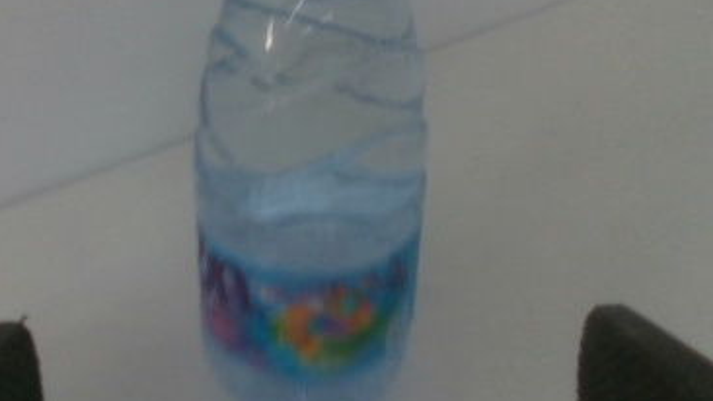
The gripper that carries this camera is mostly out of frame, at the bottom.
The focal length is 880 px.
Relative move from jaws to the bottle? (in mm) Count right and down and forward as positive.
(+7, -13, +97)

